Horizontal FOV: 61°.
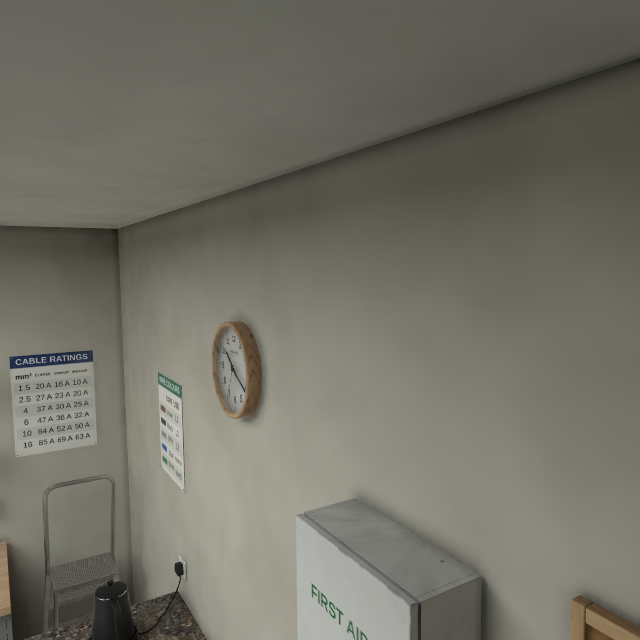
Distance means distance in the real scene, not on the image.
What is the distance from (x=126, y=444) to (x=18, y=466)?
0.576m

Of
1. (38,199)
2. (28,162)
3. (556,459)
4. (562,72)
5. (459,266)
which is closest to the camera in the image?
(562,72)

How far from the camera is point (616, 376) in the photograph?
0.680 metres

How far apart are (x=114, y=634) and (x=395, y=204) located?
1998mm

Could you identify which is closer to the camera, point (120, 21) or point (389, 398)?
point (120, 21)

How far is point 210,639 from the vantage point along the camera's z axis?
2135 millimetres

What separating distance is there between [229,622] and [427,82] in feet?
6.248

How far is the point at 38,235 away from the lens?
9.778 feet

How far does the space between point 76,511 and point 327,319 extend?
2.657m

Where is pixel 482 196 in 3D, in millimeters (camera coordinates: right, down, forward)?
(251, -191, 846)

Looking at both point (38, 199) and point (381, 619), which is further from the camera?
point (38, 199)

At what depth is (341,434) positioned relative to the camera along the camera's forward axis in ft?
4.046

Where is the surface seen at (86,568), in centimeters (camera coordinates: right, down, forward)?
(-124.2, 132.2, 290.7)

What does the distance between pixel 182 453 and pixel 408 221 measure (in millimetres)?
1675

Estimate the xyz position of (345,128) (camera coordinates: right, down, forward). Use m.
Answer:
(0.044, -0.330, 0.942)

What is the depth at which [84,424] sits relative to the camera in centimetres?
317.3

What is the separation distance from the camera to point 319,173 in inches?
49.22

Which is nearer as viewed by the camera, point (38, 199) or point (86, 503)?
point (38, 199)

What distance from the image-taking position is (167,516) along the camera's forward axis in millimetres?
2591

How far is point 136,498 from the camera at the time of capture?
317.1cm

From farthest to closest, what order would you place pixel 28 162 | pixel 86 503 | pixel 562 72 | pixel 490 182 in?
pixel 86 503, pixel 28 162, pixel 490 182, pixel 562 72

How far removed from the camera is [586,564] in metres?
0.730

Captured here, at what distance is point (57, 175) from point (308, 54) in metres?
1.009
